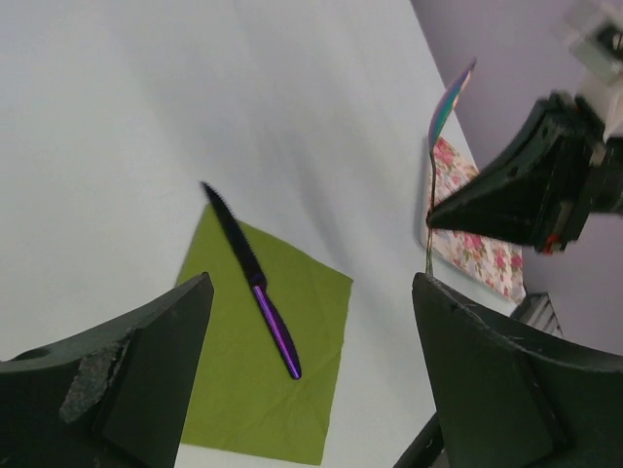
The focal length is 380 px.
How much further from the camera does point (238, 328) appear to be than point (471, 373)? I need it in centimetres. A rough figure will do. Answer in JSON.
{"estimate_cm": 26}
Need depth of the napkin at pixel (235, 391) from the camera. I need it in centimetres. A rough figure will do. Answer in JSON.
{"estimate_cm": 34}
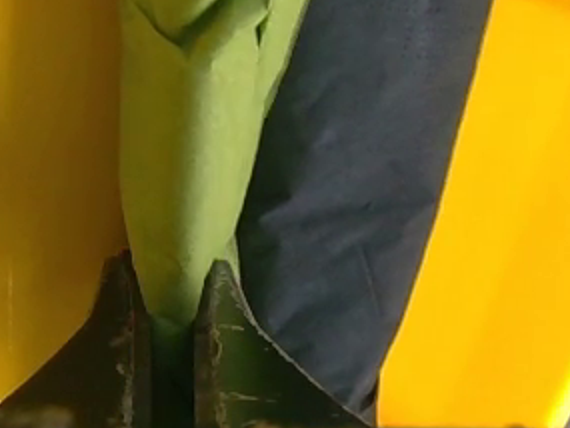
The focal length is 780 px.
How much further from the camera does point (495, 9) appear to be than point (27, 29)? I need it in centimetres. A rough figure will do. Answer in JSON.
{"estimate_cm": 5}
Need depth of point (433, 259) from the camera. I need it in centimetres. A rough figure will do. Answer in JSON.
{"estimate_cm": 19}
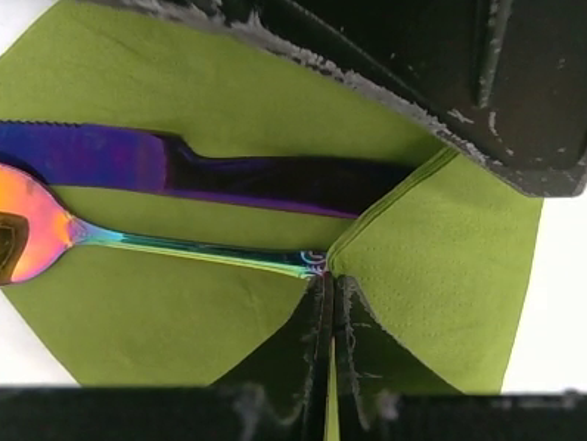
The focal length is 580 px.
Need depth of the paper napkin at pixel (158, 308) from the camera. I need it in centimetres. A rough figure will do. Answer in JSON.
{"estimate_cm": 19}
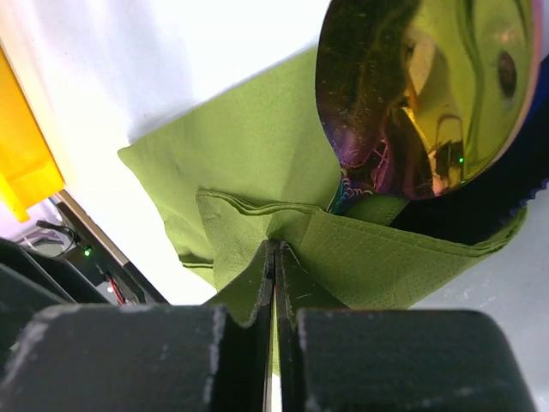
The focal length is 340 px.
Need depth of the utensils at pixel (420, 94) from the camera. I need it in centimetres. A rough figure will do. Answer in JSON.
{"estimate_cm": 7}
